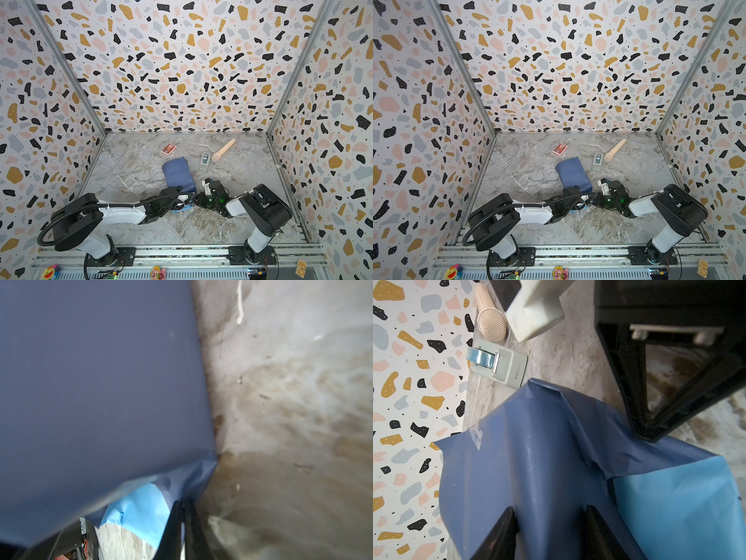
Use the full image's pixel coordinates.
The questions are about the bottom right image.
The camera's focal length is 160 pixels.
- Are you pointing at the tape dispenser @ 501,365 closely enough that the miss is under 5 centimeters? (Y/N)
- N.
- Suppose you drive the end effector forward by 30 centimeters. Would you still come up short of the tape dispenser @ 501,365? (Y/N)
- N.
